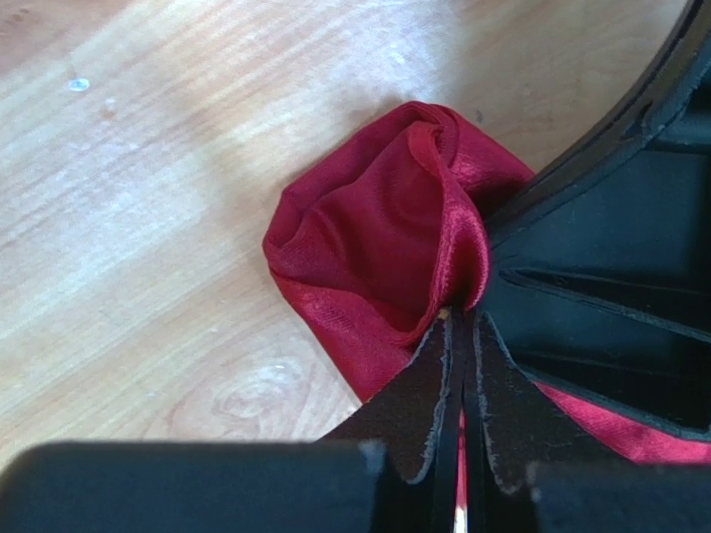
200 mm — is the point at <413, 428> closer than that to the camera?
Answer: yes
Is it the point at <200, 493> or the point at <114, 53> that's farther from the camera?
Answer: the point at <114, 53>
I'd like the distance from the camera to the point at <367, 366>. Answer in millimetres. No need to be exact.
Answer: 156 mm
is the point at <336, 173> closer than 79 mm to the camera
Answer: no
